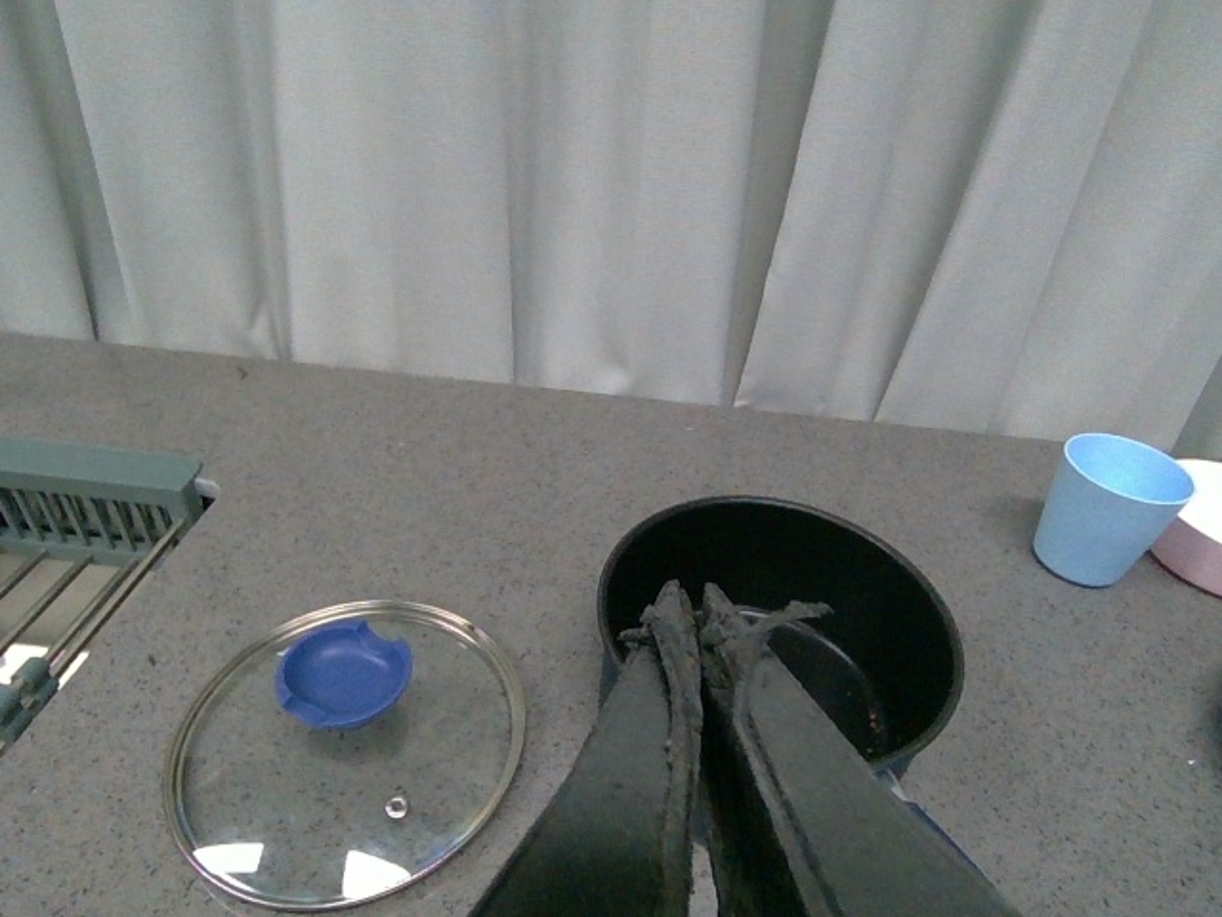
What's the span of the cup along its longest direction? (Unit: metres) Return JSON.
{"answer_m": 0.103}
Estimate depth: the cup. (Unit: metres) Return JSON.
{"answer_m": 0.478}
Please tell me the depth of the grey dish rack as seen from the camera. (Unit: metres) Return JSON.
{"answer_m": 0.565}
